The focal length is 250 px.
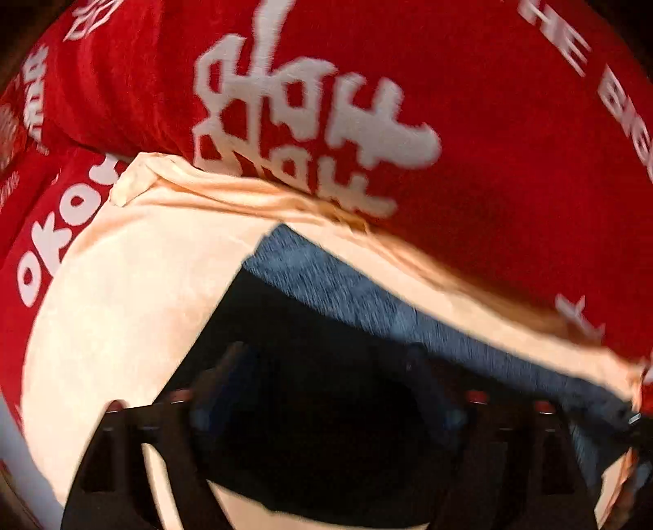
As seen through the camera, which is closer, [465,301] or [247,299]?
[247,299]

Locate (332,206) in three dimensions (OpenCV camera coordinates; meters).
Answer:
(0.005, -0.066, 0.233)

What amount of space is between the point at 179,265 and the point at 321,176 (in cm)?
15.4

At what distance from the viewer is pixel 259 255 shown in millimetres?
182

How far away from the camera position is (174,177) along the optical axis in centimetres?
20.7

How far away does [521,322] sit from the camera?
0.752 ft

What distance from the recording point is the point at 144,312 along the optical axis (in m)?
0.189

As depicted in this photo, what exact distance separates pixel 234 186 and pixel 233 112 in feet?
0.255

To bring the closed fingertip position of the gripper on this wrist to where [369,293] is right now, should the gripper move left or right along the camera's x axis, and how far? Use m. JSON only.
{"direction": "right", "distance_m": 0.031}

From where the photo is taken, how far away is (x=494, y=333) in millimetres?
228

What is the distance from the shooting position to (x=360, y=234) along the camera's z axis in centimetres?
24.5

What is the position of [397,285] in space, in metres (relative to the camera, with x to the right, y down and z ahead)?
(0.067, 0.010, 0.235)

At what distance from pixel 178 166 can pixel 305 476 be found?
0.981 ft

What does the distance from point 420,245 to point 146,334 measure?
0.268 m

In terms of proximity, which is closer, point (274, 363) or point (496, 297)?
point (274, 363)

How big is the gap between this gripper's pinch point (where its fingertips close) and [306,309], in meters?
0.044

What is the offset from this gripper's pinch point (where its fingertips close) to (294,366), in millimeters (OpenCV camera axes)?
(-22, 26, 31)

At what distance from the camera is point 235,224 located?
22.9 cm

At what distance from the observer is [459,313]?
23.2 cm

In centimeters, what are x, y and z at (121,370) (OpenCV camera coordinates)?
(-19.3, 8.9, 16.4)

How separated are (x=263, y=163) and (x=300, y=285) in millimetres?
111

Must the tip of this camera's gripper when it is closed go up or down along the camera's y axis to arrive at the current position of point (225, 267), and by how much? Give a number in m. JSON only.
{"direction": "up", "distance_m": 0.043}

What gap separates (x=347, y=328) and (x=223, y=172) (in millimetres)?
182

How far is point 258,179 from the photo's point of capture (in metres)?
0.218

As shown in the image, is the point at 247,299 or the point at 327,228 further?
the point at 327,228
